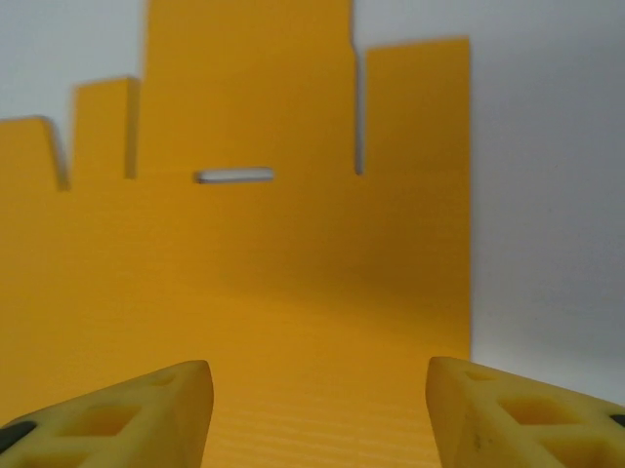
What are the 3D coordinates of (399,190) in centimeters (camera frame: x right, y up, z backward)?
(2.9, 1.5, -13.2)

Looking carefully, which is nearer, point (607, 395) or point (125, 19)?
point (607, 395)

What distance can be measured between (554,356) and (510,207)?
48 mm

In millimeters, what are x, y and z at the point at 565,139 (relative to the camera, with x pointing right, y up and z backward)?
(78, 29, -117)

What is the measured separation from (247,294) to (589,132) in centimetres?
12.7

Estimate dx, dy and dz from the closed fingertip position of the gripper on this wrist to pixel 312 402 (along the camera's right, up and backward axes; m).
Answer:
(-0.002, -0.026, -0.044)

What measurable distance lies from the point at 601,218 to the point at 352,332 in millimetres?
86

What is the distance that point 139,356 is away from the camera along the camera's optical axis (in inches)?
6.36

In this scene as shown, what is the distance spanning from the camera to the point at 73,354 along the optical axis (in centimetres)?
17.2

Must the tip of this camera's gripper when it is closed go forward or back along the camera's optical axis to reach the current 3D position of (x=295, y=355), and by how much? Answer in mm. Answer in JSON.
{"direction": "forward", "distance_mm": 47}

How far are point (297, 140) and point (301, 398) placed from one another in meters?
0.095

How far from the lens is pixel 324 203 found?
0.458ft

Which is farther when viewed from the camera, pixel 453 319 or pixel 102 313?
pixel 102 313

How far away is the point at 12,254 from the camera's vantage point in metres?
0.186

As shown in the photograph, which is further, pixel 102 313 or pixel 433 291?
pixel 102 313

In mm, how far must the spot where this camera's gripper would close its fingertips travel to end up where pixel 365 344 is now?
43

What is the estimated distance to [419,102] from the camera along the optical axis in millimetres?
131

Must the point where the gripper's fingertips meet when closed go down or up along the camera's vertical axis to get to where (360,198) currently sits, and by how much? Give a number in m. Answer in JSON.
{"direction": "up", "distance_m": 0.048}

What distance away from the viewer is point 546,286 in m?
0.118

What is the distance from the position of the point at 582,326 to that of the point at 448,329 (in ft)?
0.127

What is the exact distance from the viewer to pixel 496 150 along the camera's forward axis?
123 millimetres

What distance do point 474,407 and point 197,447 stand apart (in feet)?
0.196

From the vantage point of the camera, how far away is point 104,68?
173mm

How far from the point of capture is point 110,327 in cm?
16.7

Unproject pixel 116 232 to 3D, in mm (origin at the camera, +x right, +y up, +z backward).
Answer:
(-87, 0, -168)
